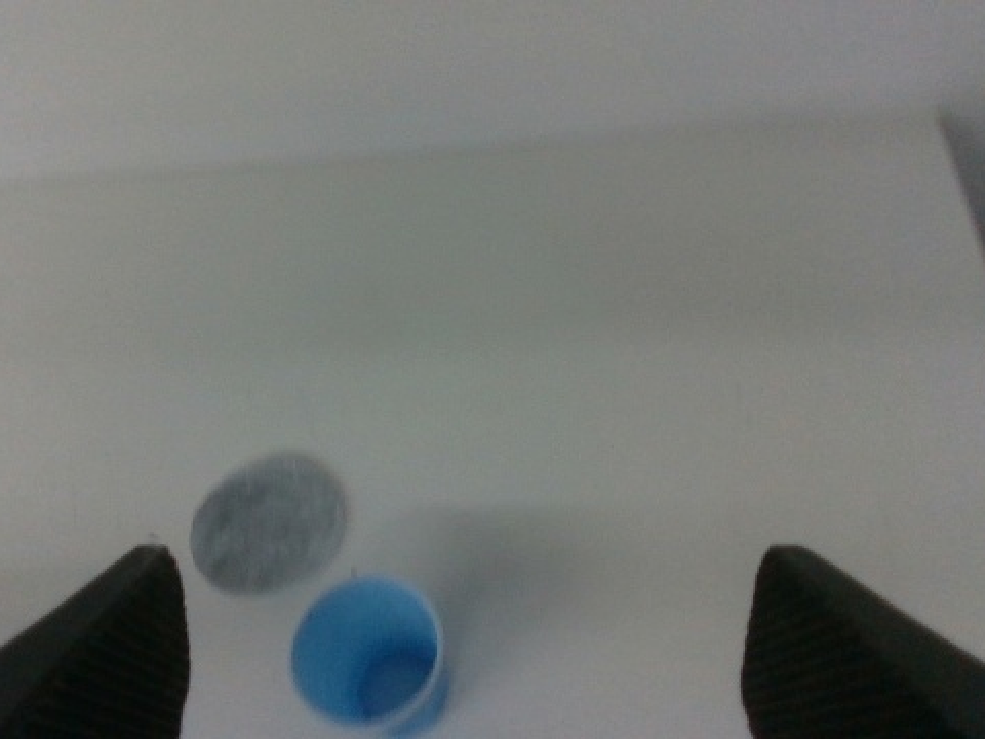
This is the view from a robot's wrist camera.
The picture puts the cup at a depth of 18.3 in.
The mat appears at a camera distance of 21.3 in.
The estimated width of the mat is 3.7 in.
